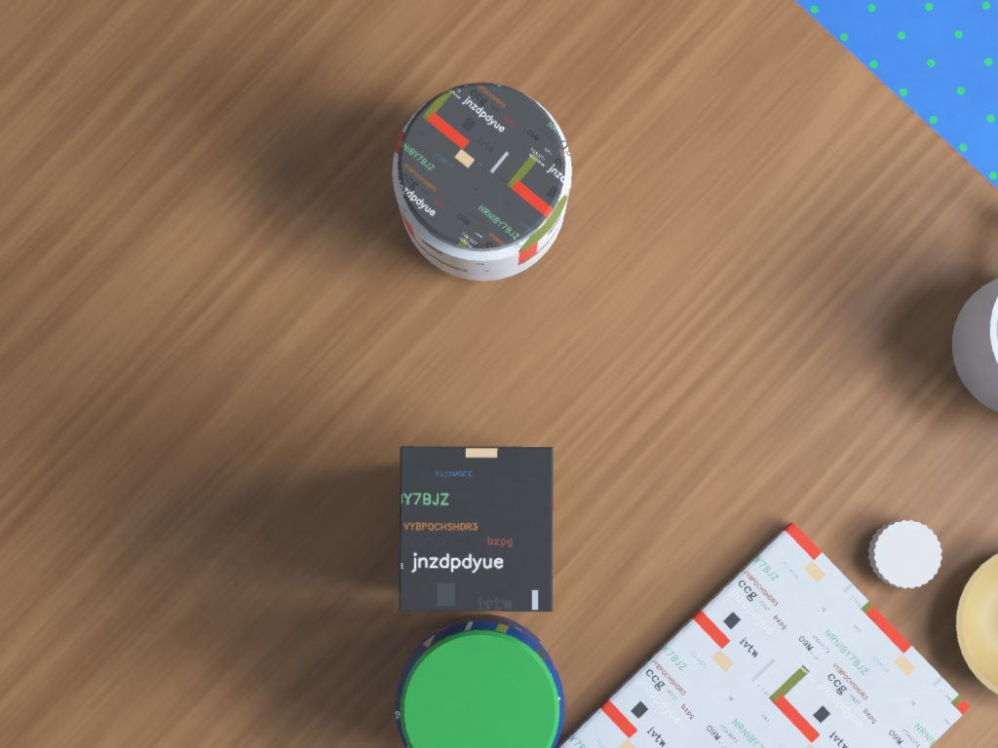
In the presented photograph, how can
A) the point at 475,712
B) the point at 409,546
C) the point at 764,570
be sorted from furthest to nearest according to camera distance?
the point at 764,570
the point at 475,712
the point at 409,546

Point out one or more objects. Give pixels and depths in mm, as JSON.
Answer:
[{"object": "box", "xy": [476, 529], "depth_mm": 838}, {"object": "cap", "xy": [904, 553], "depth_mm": 1018}]

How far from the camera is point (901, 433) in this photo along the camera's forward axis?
1.039 m

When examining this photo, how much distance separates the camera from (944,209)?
3.436 feet

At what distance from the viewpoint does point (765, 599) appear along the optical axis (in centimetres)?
102.0

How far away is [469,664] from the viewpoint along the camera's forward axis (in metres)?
0.929

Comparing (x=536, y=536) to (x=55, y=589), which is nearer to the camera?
(x=536, y=536)

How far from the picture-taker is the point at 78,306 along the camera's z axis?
104.3 centimetres

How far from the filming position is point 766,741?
1015 millimetres

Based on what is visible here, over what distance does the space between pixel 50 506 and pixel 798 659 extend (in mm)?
394

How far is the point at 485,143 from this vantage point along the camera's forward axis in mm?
941

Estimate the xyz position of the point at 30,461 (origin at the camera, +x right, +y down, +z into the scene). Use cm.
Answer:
(-24.3, 4.5, 103.8)

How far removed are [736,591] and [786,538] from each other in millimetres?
38

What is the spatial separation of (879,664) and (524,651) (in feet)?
0.668

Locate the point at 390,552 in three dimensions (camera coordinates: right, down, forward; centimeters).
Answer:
(-5.6, 9.3, 103.4)

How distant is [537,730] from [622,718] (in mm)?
101

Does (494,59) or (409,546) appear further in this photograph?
(494,59)

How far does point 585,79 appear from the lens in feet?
3.452
